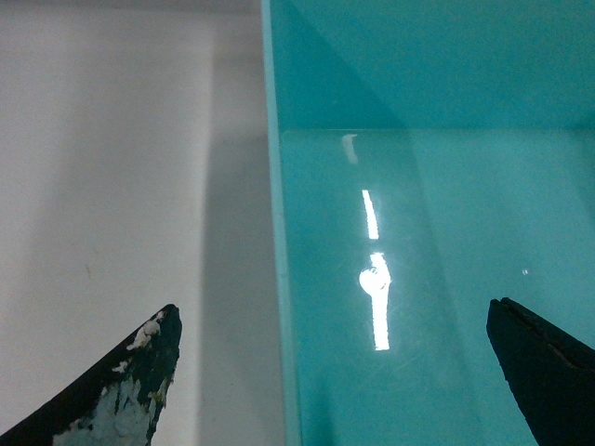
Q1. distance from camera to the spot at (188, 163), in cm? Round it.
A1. 24

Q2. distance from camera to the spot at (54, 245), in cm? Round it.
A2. 21

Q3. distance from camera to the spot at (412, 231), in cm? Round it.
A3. 23

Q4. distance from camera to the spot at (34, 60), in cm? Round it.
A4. 27

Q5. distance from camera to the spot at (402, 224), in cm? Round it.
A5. 23

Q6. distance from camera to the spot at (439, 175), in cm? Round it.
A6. 25

